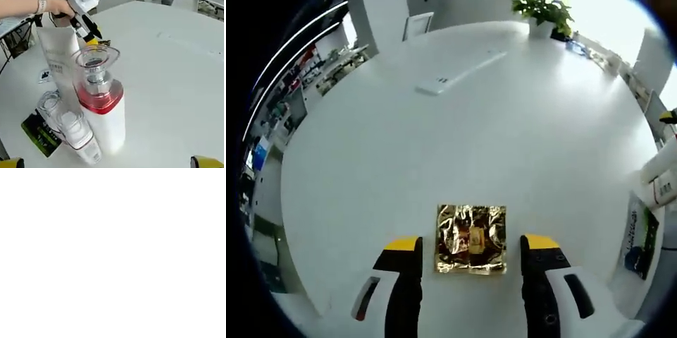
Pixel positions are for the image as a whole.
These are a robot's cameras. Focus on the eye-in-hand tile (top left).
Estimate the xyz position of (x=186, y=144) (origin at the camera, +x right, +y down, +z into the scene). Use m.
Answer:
(0.125, 0.099, 0.202)

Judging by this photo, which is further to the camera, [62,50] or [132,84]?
[132,84]

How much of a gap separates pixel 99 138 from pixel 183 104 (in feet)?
0.623

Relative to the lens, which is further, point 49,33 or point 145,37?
point 145,37

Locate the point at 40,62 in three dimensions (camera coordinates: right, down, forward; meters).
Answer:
(-0.238, -0.077, 0.441)

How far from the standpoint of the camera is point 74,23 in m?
0.380

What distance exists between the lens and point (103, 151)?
0.640 ft

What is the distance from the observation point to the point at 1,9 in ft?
0.716

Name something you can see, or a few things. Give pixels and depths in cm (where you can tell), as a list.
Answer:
- small clear-capped bottle (81, 136)
- clear jar (50, 105)
- big white bottle (103, 105): 12.5 cm
- tall white tube (56, 54): 13.5 cm
- dark green card (40, 133): 24.3 cm

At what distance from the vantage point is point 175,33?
1.675 feet

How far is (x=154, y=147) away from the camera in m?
0.209

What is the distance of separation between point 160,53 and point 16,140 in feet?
1.415

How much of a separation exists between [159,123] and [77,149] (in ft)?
0.513

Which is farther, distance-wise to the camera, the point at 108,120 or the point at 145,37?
the point at 145,37

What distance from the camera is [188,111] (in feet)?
0.822

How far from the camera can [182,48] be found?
1.385 feet

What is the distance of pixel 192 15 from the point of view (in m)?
0.723

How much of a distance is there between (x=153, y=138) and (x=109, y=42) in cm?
35.7
